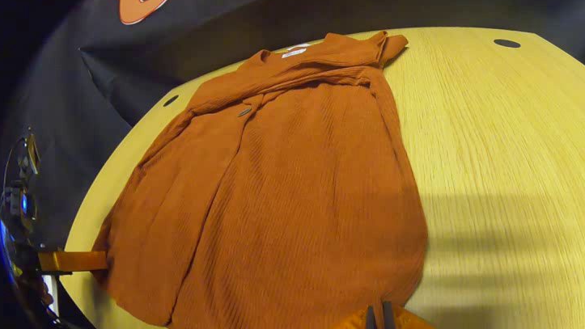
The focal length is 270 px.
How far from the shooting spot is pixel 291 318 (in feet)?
0.464

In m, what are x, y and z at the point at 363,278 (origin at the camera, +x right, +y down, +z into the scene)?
(0.041, 0.081, 0.144)

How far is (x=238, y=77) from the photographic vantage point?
52.0cm

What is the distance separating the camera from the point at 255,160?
27.2 centimetres

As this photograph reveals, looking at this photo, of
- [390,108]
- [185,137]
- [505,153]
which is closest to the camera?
[505,153]

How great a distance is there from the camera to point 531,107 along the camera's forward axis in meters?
0.194

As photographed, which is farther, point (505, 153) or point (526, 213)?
point (505, 153)

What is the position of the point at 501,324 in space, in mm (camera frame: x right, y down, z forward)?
(109, 102, 83)

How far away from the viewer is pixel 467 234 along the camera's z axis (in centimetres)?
13.5

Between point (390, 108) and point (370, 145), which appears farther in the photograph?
point (390, 108)

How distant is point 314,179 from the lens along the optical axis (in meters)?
0.222

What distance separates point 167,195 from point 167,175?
5.2 cm

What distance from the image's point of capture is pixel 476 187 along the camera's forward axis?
0.515ft

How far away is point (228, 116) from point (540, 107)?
1.356ft

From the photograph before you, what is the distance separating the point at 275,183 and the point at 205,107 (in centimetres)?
27.6

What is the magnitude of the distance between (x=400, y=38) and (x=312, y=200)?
0.369 metres

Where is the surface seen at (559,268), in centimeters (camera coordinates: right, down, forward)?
(16.1, 7.1, 8.3)

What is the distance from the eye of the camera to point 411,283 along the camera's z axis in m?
0.128

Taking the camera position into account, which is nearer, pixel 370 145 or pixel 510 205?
pixel 510 205

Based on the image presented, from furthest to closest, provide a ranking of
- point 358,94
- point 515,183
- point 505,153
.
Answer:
point 358,94 → point 505,153 → point 515,183

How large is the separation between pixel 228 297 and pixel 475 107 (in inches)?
12.31

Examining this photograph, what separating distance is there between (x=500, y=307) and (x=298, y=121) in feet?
0.921

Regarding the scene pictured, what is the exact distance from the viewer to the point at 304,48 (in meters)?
0.540
